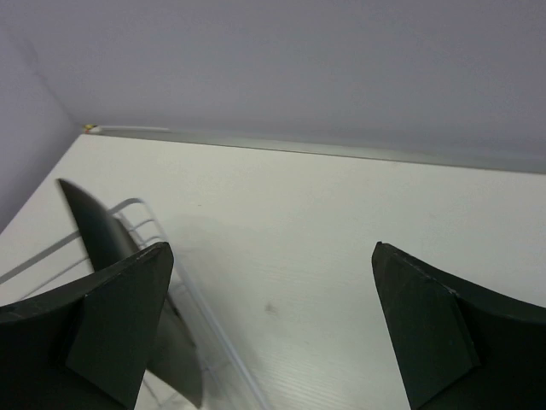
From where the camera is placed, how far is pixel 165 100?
0.59 meters

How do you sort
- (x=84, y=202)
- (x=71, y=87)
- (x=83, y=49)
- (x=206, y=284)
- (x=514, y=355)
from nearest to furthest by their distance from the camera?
(x=514, y=355) → (x=84, y=202) → (x=206, y=284) → (x=83, y=49) → (x=71, y=87)

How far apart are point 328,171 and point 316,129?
0.08 meters

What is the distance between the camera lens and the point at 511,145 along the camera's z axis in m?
0.47

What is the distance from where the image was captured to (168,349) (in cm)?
26.3

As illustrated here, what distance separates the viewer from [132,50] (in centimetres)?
51.9

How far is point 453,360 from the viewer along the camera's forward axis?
0.08m

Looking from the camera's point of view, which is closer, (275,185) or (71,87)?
(275,185)

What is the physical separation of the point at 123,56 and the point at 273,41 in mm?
256

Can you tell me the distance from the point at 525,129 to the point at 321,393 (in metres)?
0.43

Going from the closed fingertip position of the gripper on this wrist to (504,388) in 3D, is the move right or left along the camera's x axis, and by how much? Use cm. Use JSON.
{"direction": "right", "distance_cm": 4.6}

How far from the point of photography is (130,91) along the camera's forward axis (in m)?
0.60

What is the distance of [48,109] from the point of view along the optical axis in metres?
0.64

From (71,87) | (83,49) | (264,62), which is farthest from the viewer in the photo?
(71,87)

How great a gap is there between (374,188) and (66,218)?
1.607ft

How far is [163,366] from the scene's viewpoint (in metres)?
0.26

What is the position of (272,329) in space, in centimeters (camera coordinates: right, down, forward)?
(0.3, 14.5, 38.7)

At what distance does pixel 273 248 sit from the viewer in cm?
45.0

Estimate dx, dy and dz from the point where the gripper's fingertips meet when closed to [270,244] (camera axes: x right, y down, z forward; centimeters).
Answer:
(0.0, 3.5, 30.6)

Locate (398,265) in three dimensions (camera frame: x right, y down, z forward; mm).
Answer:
(45, 22, 117)

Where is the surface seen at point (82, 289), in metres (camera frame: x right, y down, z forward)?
(-0.051, 0.024, 0.091)

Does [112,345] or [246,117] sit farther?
[246,117]

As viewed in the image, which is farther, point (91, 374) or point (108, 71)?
point (108, 71)

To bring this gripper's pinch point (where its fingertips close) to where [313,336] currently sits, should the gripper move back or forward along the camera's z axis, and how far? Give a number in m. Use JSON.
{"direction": "forward", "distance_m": 0.227}

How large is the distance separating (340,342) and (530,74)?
380 millimetres

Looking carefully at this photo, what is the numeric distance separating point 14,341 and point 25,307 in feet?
0.07

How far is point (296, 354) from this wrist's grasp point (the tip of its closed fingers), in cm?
26.3
